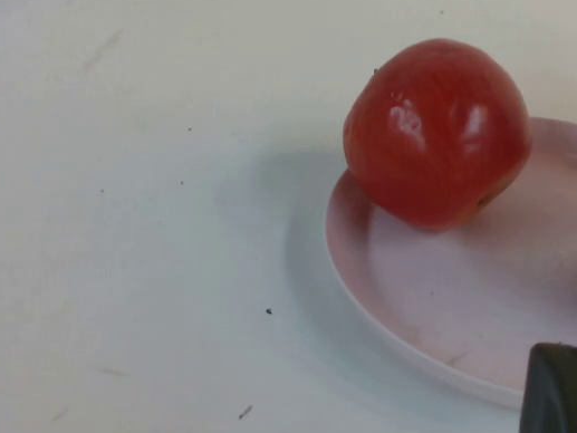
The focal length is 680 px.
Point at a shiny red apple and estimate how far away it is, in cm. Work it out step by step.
Pixel: (436, 136)
Opposite edges: (371, 198), (501, 68)
Size in pixels = √((501 − 371)² + (198 − 68)²) = 184 px
Physical size ≈ 7.7 cm
Depth = focal length × physical size ÷ size in pixels = 680 × 7.7 ÷ 184 = 28.5 cm
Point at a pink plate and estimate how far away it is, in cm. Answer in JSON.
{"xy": [462, 298], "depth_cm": 29.2}
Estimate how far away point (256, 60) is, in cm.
46.3
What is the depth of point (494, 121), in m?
0.275
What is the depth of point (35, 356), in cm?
27.4
